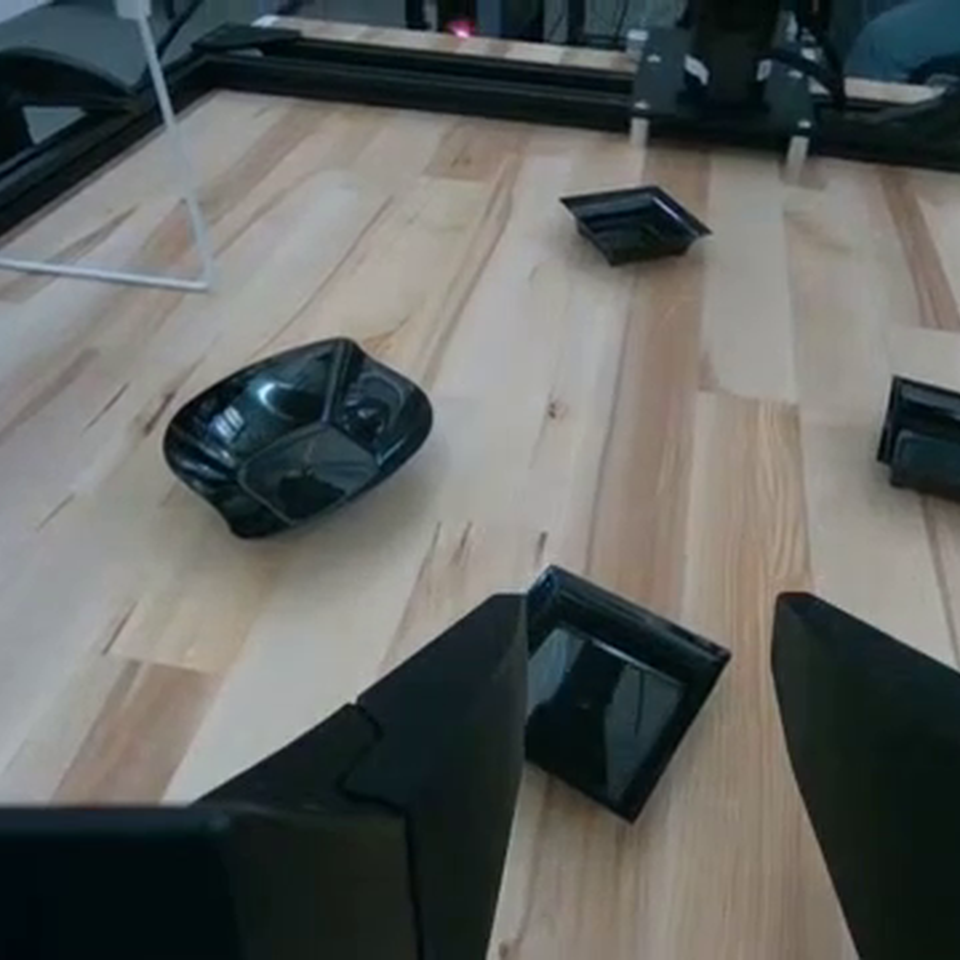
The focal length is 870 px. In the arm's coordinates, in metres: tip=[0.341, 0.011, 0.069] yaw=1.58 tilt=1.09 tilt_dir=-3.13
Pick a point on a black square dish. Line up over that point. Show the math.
Black square dish: pixel (620, 668)
Going straight down, the gripper lands at: (621, 937)
Gap right in the image: about 0.002 m
Gap up in the image: about 0.072 m
Image right, in the arm's axes = (cos(yaw), sin(yaw)) = (cos(1.58), sin(1.58)) = (-0.009, 1.000)
Image up, in the arm's axes = (-sin(yaw), cos(yaw)) = (-1.000, -0.009)
Move = gap right * image right + gap up * image up = 0.002 * (-0.009, 1.000) + 0.072 * (-1.000, -0.009) = (-0.072, 0.001) m
Goal = tip + move = (0.341, 0.011) + (-0.072, 0.001) = (0.269, 0.012) m
Length of the move = sqrt((-0.072)^2 + 0.001^2) = 0.072 m
Lined up before moving (within 0.02 m)? 0.072 >= 0.02, so no
